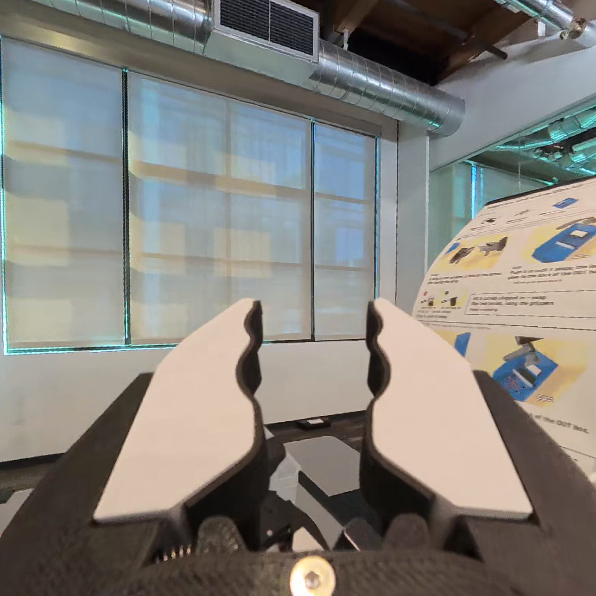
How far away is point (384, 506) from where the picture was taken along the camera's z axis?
0.232 ft

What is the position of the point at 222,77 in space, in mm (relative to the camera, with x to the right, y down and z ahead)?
(-592, -1740, 3156)

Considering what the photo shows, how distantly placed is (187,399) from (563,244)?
0.446 meters

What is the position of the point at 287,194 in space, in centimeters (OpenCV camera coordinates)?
(-8.8, -91.0, 344.8)

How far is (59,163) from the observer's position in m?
2.716

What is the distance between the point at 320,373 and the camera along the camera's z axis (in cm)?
342.8

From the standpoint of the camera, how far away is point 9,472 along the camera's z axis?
7.750 ft

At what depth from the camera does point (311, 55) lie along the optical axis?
8.218 ft

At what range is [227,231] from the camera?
319.2 centimetres

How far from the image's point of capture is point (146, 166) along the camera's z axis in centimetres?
295.6

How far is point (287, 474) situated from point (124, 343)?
2.610m

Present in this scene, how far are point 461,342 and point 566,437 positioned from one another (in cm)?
15.7

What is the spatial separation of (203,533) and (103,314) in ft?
9.979

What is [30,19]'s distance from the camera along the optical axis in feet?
8.628

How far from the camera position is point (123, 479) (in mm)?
67

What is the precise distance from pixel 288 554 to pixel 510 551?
3.4 centimetres

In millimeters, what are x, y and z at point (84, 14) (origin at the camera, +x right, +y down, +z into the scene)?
(-1177, -1559, 2260)
